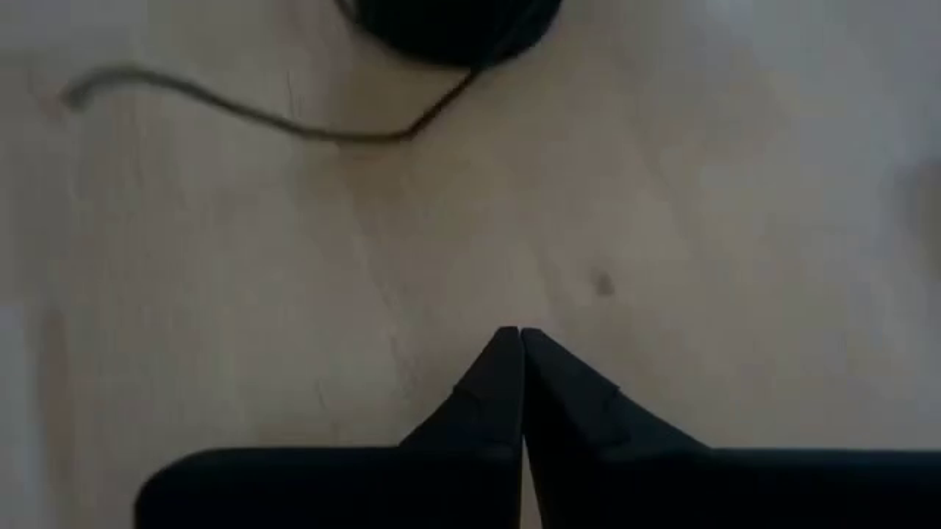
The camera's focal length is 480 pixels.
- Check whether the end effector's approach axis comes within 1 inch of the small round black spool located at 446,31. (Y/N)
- N.
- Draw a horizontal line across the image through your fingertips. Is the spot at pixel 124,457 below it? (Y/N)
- Y.
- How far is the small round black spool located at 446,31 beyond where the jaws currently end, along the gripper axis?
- 5.6 centimetres or so.
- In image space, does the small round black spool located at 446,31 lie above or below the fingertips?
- The small round black spool located at 446,31 appears above the fingertips in the picture.
